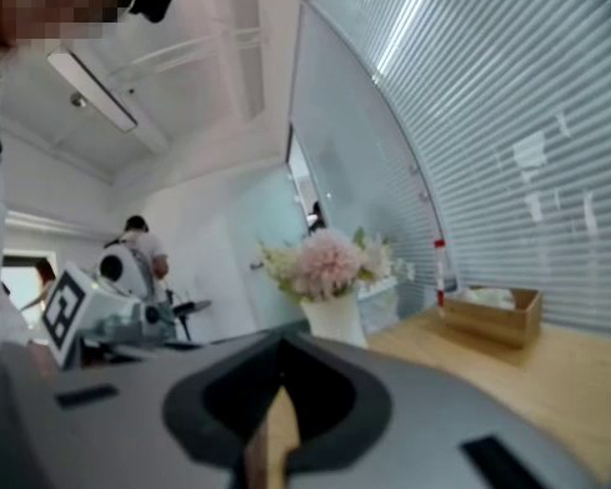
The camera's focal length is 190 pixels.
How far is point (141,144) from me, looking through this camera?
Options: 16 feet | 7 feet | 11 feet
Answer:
7 feet
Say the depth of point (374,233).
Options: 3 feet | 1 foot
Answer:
3 feet
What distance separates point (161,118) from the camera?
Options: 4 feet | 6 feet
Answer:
6 feet
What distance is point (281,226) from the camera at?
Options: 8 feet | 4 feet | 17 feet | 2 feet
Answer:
8 feet
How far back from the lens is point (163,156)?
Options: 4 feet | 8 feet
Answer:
8 feet
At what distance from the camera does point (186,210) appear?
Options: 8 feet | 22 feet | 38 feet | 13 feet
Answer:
8 feet
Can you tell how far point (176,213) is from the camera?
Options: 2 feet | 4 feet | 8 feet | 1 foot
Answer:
8 feet
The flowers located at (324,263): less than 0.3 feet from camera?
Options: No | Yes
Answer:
No
